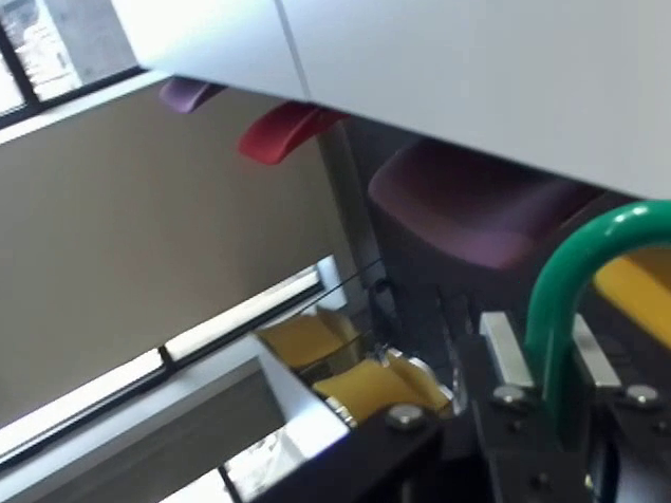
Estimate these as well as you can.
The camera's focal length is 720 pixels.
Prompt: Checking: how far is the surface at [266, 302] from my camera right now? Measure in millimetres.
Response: Around 4108 mm.

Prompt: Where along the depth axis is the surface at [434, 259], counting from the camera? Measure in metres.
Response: Around 3.123 m.

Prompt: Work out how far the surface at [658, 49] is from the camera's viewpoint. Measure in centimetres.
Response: Around 72.5 cm.

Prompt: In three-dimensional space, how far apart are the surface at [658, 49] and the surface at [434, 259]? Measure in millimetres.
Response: Around 2413 mm.

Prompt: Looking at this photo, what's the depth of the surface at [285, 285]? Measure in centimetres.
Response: Around 413.6 cm.

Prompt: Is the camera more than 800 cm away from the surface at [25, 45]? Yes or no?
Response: No.

